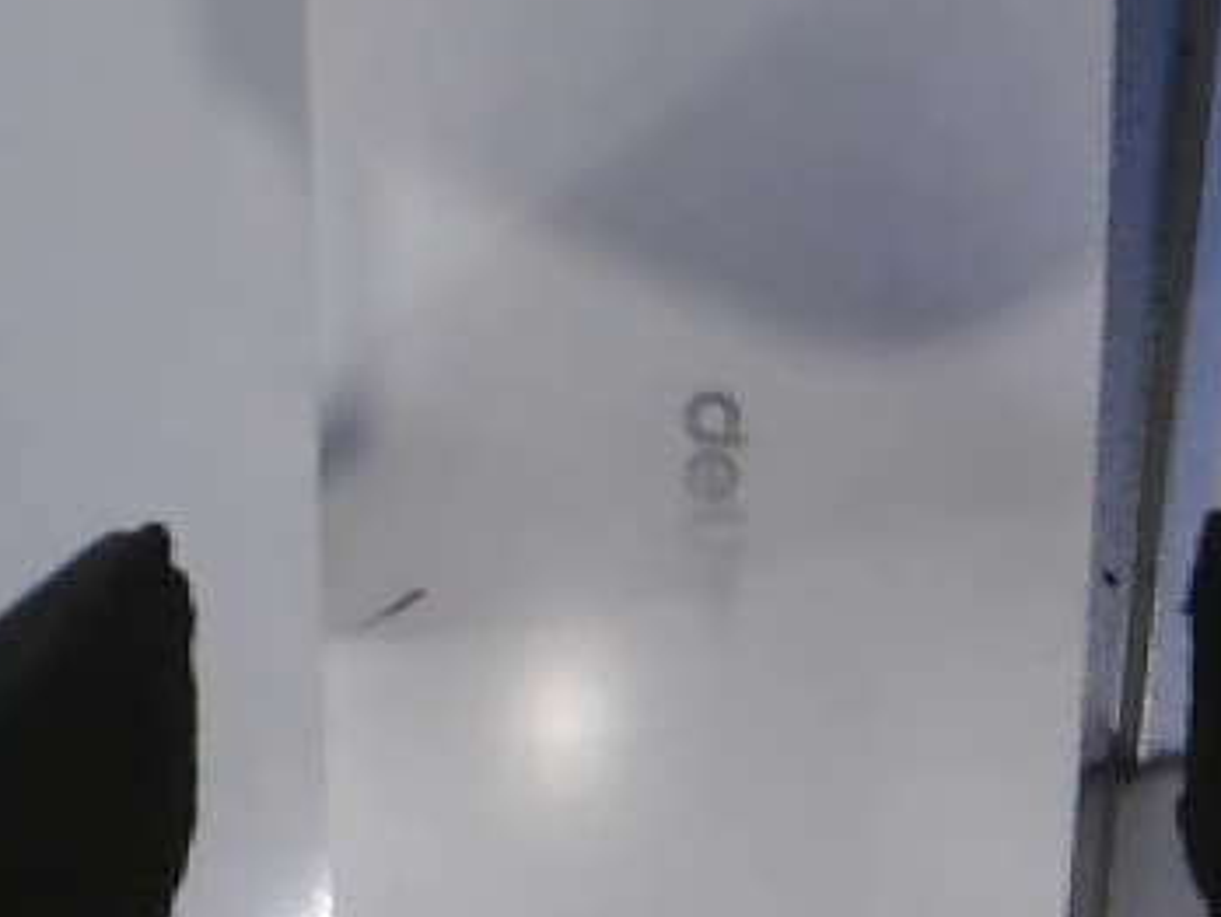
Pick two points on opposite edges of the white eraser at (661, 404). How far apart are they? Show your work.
Physical size ≈ 6.2 cm
Edge pixels: (320, 404), (1096, 404)
Apparent size = 1096 - 320 = 776 px
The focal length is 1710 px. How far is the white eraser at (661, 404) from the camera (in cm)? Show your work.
Distance from the camera = focal length · physical size / apparent size = 1710 · 6.2 / 776 = 13.7 cm
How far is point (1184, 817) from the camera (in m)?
0.122
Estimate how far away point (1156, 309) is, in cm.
17.1
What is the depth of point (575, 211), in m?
0.135
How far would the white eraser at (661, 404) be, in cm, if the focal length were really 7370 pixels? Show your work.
Distance from the camera = focal length · physical size / apparent size = 7370 · 6.2 / 776 = 58.9 cm
